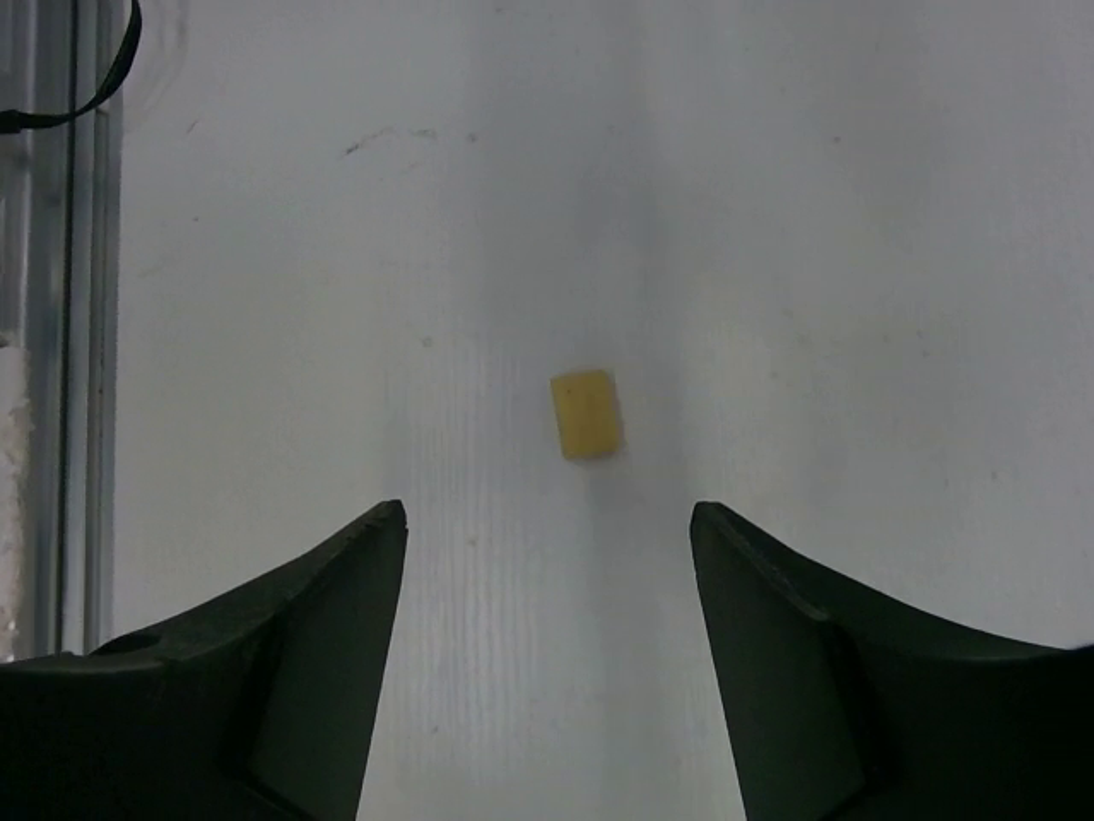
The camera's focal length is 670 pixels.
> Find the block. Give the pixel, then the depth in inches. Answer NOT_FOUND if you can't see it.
(587, 414), 10.3 inches
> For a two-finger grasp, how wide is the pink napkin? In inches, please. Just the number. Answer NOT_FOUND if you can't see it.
NOT_FOUND
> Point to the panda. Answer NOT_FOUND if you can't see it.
NOT_FOUND
